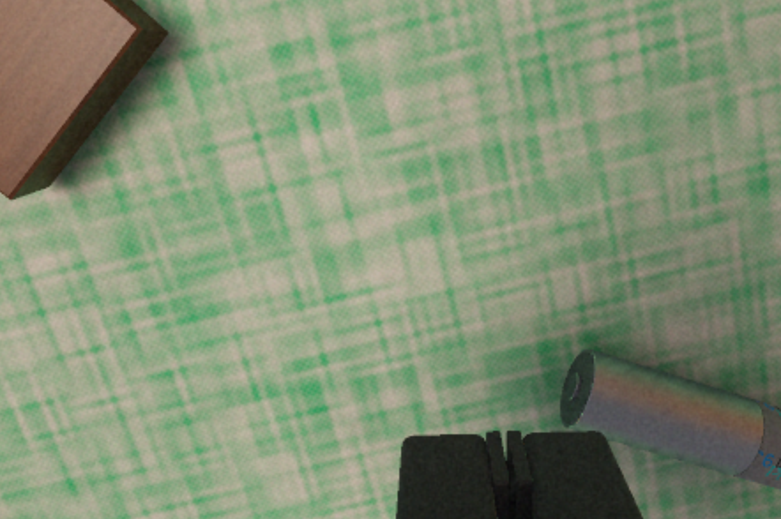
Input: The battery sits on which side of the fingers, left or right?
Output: right
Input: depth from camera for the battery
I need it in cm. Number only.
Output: 19.0
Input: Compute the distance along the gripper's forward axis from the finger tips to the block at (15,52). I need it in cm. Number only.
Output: 5.2
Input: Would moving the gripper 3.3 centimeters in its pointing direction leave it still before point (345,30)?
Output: yes
